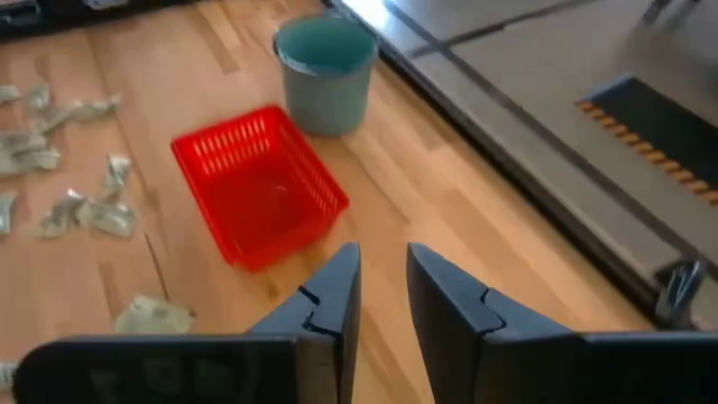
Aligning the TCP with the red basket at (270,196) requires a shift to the left.
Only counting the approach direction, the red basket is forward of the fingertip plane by 10.3 inches.
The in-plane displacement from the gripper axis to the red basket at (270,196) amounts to 4.0 inches left and 2.9 inches down.
